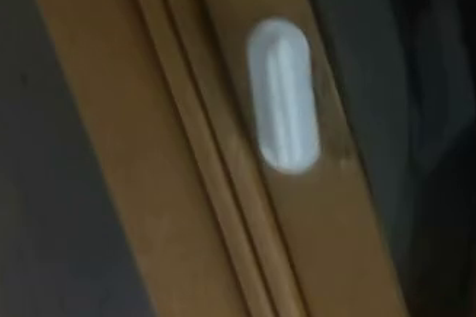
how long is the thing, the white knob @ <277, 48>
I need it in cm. about 4.0 centimeters
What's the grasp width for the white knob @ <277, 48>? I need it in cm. about 1.6 centimeters
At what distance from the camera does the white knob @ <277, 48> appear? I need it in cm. about 21.7 centimeters
